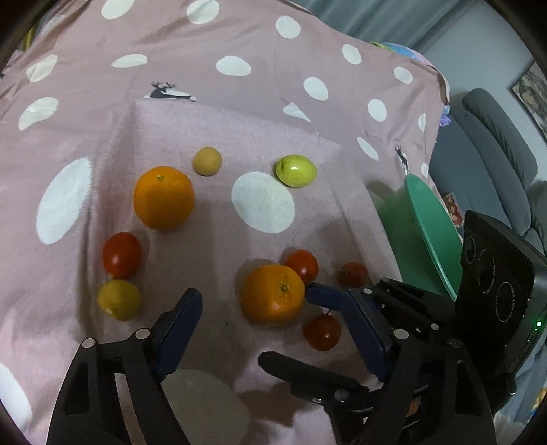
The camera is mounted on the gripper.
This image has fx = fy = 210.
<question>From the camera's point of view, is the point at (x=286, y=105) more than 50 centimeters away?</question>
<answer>no</answer>
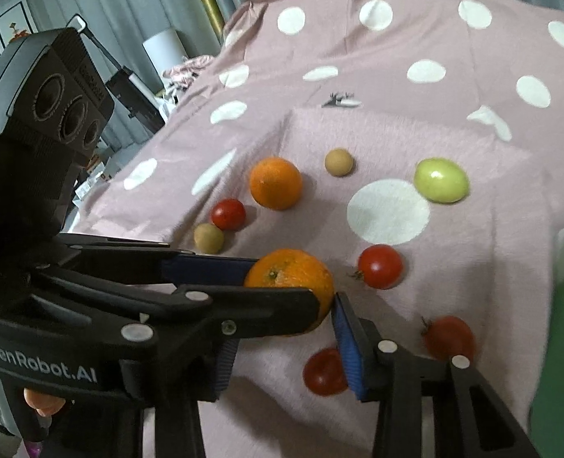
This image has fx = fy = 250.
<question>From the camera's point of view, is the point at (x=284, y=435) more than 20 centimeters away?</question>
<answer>no</answer>
